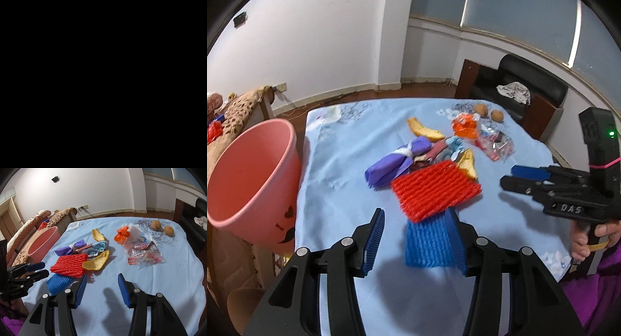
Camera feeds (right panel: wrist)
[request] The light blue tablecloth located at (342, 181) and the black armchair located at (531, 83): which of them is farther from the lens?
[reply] The black armchair
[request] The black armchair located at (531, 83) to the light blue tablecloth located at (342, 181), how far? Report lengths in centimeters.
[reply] 169.7 centimeters
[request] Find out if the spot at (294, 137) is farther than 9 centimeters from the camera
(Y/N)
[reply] Y
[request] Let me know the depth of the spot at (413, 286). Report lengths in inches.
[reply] 4.6 inches
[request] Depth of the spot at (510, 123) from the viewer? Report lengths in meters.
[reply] 0.371 meters
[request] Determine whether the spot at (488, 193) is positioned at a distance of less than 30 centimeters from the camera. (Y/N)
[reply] Y
